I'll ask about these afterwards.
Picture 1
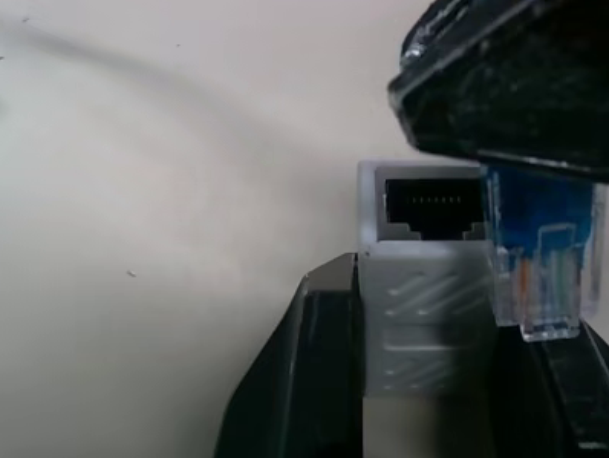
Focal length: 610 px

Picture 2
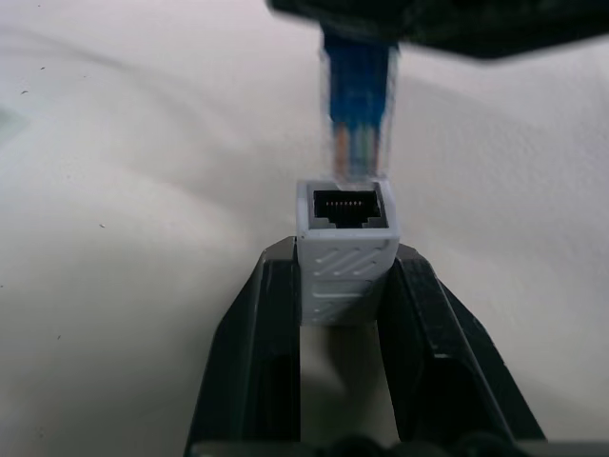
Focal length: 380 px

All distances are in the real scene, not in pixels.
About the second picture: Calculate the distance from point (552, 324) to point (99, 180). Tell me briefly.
Roughly 133 mm.

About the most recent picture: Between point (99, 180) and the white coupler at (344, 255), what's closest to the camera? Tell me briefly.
the white coupler at (344, 255)

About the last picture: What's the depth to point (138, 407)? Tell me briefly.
Close to 80 mm.

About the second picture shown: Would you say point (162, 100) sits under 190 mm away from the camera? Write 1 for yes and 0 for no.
1

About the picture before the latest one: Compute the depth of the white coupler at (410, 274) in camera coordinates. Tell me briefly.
Looks like 78 mm.

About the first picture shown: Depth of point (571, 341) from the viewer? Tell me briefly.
Its depth is about 69 mm.

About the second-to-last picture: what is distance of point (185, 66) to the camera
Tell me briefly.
Looks like 148 mm.

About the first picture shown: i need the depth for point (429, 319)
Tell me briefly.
Looks like 82 mm.

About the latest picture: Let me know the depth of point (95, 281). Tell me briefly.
It's about 98 mm away.

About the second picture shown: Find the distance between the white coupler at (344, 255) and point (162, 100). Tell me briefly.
Just about 106 mm.

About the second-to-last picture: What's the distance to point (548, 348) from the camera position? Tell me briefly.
Its depth is about 68 mm.

